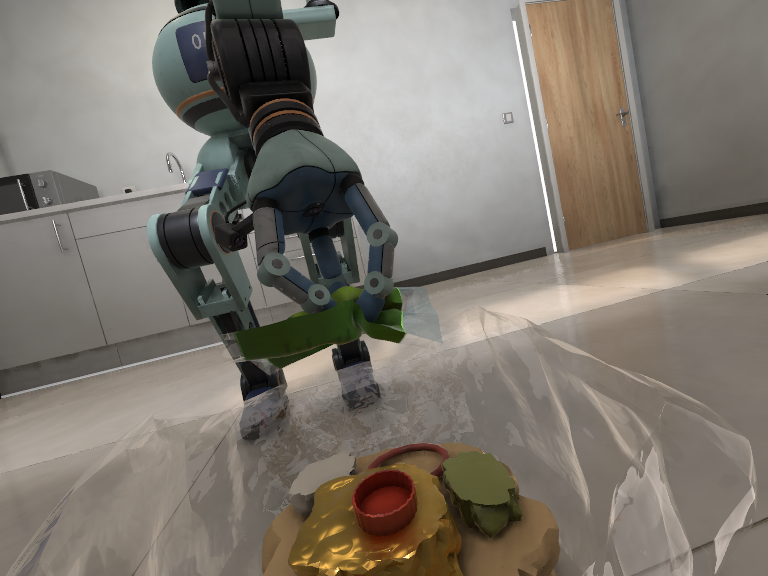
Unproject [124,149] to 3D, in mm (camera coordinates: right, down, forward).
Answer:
(-1802, -962, 2219)

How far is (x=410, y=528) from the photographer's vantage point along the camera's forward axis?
0.589 ft

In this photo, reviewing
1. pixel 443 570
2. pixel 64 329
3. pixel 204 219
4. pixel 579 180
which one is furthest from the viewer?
pixel 579 180

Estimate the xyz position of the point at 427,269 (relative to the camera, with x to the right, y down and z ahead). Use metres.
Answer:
(0.355, -0.151, 2.606)

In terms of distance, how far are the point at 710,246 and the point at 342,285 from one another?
6.357ft

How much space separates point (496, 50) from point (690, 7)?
1375 mm

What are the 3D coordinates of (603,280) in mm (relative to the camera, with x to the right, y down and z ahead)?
(858, -29, 1250)

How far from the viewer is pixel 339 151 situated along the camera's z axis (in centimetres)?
24.5

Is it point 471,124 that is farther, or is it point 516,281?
point 471,124

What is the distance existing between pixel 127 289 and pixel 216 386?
1193 mm

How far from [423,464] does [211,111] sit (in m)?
0.726

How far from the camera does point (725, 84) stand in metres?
2.274

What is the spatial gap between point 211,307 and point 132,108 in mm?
2562

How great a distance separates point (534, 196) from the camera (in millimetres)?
2728

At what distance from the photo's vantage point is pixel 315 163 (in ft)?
0.722

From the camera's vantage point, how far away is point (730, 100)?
226.8 centimetres

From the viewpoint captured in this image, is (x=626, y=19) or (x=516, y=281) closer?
(x=516, y=281)

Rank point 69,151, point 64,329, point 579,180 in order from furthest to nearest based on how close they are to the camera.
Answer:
point 579,180, point 69,151, point 64,329

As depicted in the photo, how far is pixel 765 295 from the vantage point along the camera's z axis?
712mm

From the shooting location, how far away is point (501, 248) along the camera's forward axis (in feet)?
8.861

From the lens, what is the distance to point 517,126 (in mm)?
2675

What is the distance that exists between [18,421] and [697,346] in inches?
76.20

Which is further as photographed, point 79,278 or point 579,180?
point 579,180
